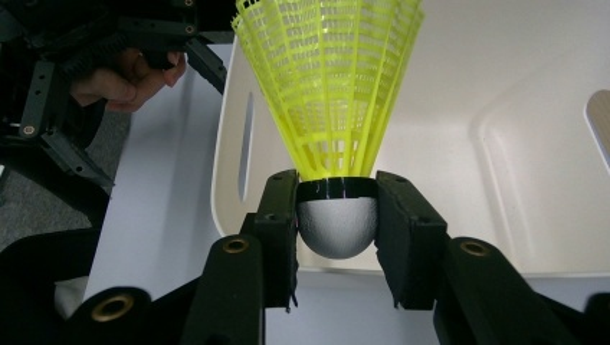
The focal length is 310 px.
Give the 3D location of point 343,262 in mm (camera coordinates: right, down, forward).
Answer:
(34, 80, 278)

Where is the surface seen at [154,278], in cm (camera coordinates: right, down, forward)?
(-13.3, 9.4, 27.7)

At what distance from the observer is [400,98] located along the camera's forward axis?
0.308 m

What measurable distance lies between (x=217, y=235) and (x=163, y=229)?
0.053m

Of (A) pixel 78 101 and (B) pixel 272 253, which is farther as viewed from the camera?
(A) pixel 78 101

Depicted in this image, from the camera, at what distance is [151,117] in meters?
0.347

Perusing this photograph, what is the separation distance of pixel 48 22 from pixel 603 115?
1.233ft

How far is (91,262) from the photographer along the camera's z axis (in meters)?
0.438

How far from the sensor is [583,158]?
0.234m

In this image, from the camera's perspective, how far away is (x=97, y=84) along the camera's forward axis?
0.718 feet

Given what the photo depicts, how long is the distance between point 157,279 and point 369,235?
0.817 feet

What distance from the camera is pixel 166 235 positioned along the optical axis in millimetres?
293

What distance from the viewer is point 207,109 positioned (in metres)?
0.351

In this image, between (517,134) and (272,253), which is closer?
(272,253)

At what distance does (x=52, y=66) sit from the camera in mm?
186

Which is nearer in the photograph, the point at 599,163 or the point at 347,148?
the point at 347,148

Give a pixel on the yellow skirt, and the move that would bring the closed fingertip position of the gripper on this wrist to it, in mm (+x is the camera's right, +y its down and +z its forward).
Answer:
(330, 86), offset (-1, -31, -23)

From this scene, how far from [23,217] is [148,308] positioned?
1.316 meters
